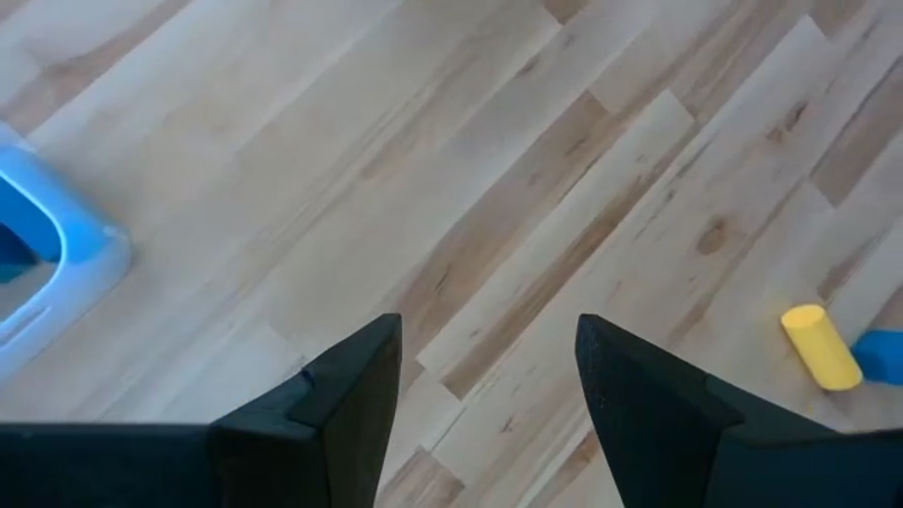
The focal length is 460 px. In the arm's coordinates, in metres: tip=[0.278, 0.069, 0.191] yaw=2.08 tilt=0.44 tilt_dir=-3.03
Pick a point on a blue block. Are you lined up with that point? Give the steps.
Blue block: at (879, 346)
Where the gripper would land: (416, 304)
Error right in the image ≈ 0.363 m
Error up in the image ≈ -0.035 m
Image right, in the arm's axes = (cos(yaw), sin(yaw)) = (cos(2.08), sin(2.08)) = (-0.487, 0.873)
Image up, in the arm's axes = (-sin(yaw), cos(yaw)) = (-0.873, -0.487)
Move = error right × image right + error up × image up = 0.363 × (-0.487, 0.873) + (-0.035) × (-0.873, -0.487) = (-0.146, 0.334) m
Goal = tip + move = (0.278, 0.069) + (-0.146, 0.334) = (0.132, 0.403) m
Distance to move = √((-0.146)² + 0.334²) = 0.365 m
Lined up (within 0.02 m)? 0.365 ≥ 0.02, so no
